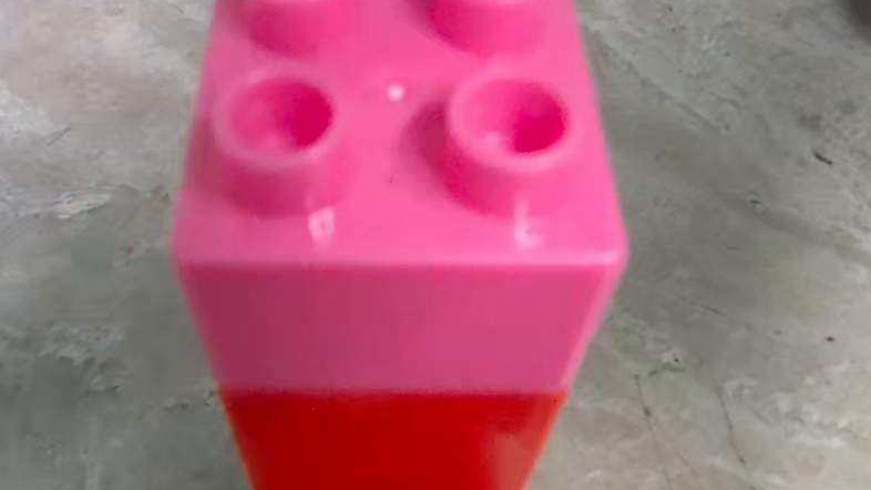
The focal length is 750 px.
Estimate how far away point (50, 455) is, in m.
0.164
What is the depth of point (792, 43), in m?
0.231
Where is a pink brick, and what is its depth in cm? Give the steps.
Pixel: (401, 237)
Edge pixels: (187, 159), (607, 159)
Apparent size = 607 - 187 = 420 px
True size ≈ 3.2 cm
Depth = focal length * true size / apparent size = 750 * 3.2 / 420 = 5.7 cm
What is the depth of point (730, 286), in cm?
18.4
